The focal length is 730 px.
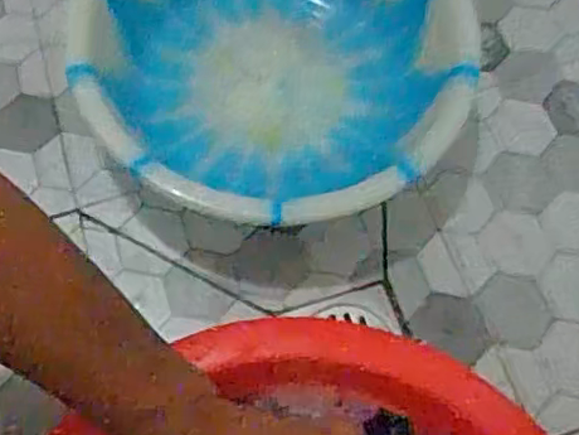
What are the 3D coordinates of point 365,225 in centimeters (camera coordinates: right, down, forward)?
(6.6, 0.5, 65.7)

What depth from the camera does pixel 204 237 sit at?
65.0 cm

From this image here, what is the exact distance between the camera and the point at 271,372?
19.96 inches

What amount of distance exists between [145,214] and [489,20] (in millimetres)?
405

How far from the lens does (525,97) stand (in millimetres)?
722

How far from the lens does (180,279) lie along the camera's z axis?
646 millimetres

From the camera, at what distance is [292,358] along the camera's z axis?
50.4 cm

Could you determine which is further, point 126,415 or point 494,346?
point 494,346

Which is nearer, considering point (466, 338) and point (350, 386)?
point (350, 386)

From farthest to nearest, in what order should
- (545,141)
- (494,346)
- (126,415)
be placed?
(545,141) > (494,346) > (126,415)

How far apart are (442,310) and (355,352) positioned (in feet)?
0.54

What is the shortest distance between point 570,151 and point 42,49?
524 millimetres

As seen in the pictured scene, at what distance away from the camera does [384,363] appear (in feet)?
1.68

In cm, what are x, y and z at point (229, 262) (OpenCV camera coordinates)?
(-5.3, 3.8, 64.6)

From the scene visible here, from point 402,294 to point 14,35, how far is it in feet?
1.50

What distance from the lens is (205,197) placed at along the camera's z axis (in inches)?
21.65

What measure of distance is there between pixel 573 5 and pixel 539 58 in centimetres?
7.7

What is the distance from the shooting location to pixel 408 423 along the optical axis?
0.52 metres

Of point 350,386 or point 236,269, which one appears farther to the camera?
point 236,269

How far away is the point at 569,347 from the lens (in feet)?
2.10

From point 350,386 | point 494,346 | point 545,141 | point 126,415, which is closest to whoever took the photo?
point 126,415

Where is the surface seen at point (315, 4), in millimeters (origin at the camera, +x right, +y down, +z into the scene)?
(26, -220, 734)

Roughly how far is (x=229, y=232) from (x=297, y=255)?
62 millimetres
